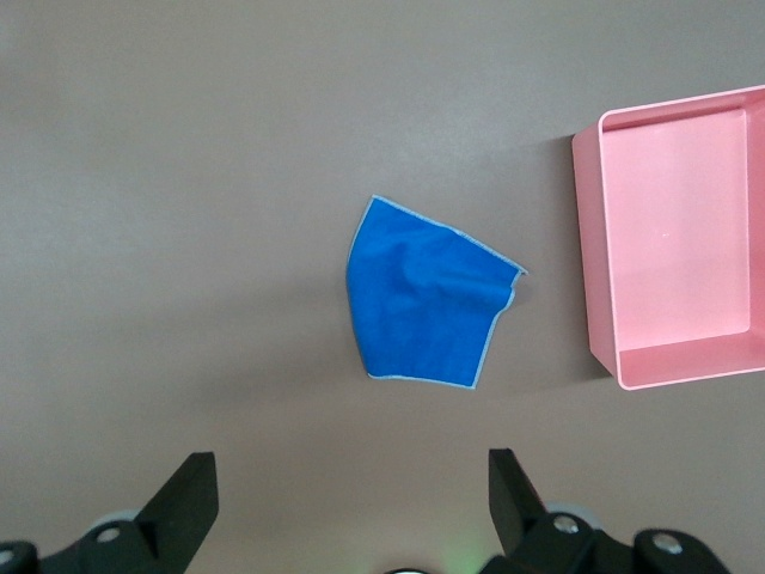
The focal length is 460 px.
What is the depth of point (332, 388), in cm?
65.7
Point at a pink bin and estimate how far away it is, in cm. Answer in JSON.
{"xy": [671, 172], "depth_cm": 59.4}
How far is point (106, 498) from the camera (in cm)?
69.1
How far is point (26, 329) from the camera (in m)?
0.64
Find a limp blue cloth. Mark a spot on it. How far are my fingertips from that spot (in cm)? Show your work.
Where the fingertips would meet: pixel (354, 457), depth ≈ 16.4 cm
Limp blue cloth: pixel (432, 289), depth ≈ 61.1 cm
Ahead = object depth - fingertip depth = 61.1 - 16.4 = 44.7 cm
Right of the fingertips ≈ 7.3 cm
Down from the fingertips ≈ -5.8 cm
Distance = √(ahead² + right² + down²) = √(44.7² + 7.3² + (-5.8)²) = 45.7 cm
